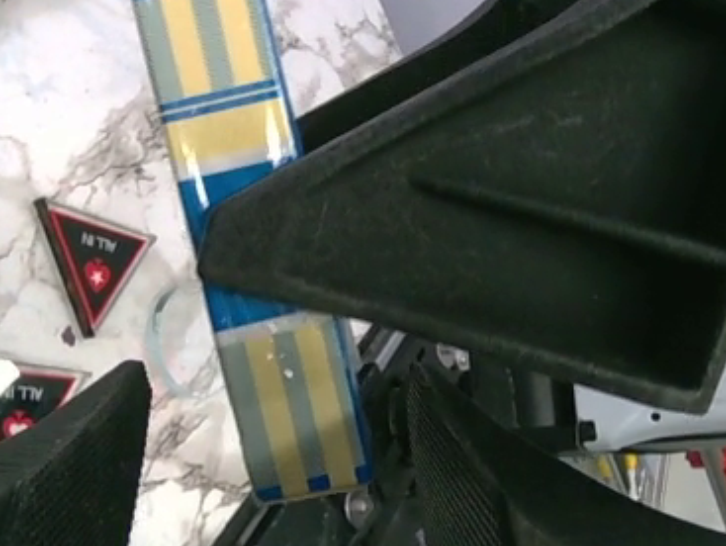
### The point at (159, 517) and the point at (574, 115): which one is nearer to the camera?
the point at (574, 115)

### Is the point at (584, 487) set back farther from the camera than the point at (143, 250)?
no

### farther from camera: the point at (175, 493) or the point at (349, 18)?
the point at (349, 18)

